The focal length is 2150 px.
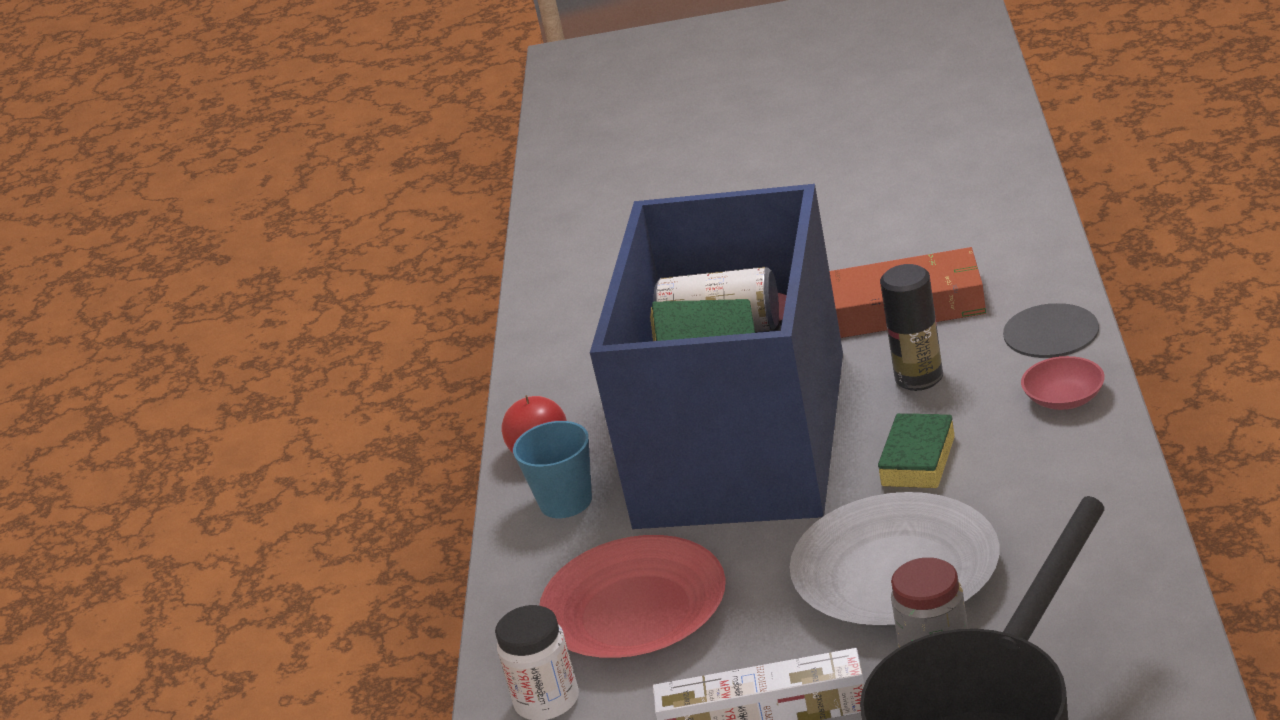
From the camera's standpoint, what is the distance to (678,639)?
202.1 centimetres

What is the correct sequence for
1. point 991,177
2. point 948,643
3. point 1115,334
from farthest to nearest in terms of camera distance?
point 991,177 > point 1115,334 > point 948,643

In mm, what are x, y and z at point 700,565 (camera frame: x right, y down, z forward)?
(60, 203, 2121)

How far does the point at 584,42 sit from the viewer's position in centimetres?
328.4

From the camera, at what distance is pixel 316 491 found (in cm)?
366.0

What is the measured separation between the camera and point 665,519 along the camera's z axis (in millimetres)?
2208

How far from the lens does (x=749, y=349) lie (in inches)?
81.74

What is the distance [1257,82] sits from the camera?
4241 mm

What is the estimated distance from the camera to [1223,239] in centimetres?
378.3

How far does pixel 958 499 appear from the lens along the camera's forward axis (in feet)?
7.08

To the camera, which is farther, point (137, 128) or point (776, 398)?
point (137, 128)

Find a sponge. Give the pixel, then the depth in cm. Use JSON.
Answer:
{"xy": [916, 450], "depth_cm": 219.4}

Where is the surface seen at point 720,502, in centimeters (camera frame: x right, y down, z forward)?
(8.2, 14.5, 218.5)

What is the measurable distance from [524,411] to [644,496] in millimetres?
202

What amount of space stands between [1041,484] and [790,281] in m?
0.32

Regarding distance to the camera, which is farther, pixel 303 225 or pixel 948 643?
pixel 303 225

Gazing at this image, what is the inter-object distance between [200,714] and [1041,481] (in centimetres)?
155.3

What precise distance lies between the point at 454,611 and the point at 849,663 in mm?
1475

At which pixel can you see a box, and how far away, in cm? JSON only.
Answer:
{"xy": [768, 691], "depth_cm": 190.7}
